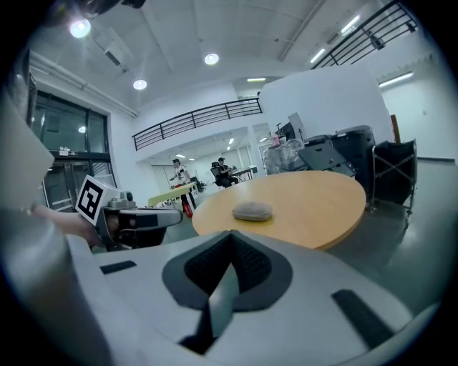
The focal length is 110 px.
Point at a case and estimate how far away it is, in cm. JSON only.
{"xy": [251, 211], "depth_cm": 39.3}
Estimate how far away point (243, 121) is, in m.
4.08
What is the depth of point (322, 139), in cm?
141.8
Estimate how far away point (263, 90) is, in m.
3.38
